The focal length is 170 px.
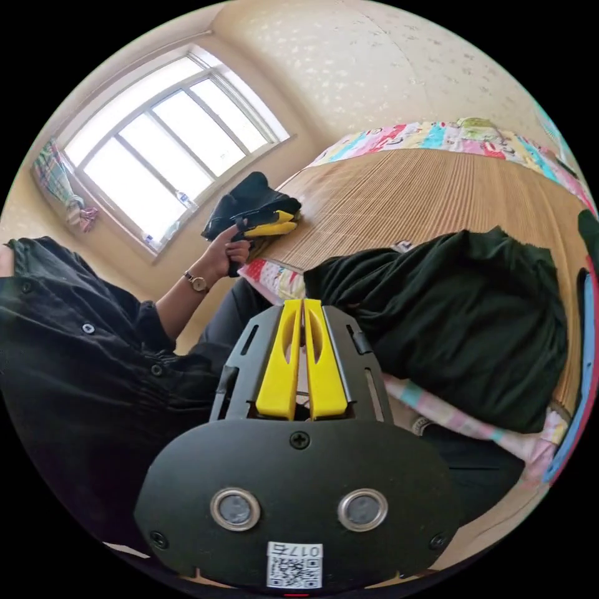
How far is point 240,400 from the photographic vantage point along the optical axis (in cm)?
6.0

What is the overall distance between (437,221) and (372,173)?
1.550 ft

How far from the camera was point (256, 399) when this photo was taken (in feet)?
0.204

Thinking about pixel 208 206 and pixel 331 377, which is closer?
pixel 331 377

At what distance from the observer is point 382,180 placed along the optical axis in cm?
52.3

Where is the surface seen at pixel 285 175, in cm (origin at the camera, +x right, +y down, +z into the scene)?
(-16.6, -145.6, 163.8)

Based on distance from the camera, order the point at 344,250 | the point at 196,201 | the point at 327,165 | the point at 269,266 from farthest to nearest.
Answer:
1. the point at 196,201
2. the point at 327,165
3. the point at 269,266
4. the point at 344,250

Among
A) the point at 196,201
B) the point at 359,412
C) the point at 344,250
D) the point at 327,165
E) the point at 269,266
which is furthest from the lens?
the point at 196,201

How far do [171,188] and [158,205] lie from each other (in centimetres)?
22.0

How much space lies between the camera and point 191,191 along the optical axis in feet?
4.527

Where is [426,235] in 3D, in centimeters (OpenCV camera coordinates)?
(28.3, -15.6, 31.2)

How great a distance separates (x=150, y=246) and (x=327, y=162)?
70.09 inches

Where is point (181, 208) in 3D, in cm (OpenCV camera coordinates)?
(-120.8, -98.5, 138.5)

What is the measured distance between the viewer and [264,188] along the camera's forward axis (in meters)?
0.725

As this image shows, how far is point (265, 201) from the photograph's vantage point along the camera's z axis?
67.8 cm

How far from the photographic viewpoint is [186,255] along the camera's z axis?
158.2cm

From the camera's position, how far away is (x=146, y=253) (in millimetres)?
1324

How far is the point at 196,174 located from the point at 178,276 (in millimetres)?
1116

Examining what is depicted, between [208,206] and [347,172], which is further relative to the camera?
[208,206]

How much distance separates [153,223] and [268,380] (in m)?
2.102

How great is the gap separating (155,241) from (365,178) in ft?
6.312

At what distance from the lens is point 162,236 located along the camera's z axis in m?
1.384
